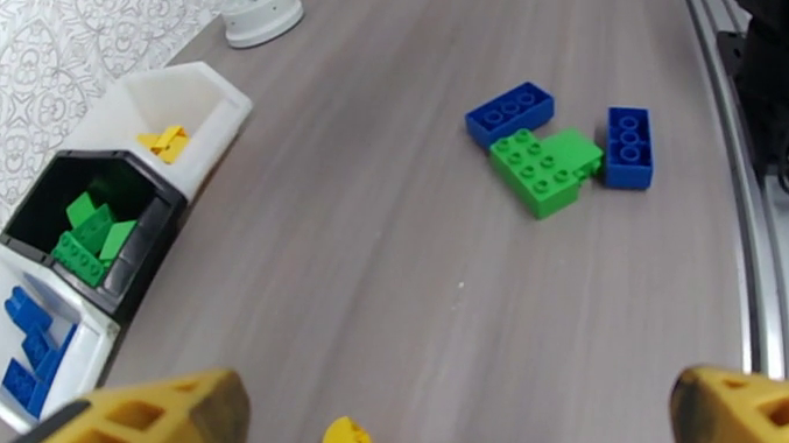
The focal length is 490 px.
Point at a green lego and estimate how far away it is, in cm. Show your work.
Position in the image: (546, 168)
Edges: (513, 189), (553, 156)
Size in pixels = √((553 - 513)² + (189 - 156)²) = 52 px
Real size ≈ 3.5 cm
Distance from the camera = focal length · real size / size in pixels = 490 · 3.5 / 52 = 33.0 cm
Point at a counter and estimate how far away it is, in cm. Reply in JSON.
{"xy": [368, 274], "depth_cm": 30.4}
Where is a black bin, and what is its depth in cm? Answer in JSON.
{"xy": [90, 226], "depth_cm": 35.1}
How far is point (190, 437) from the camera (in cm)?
6.6
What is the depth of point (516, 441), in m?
0.214
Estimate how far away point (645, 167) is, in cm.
30.0
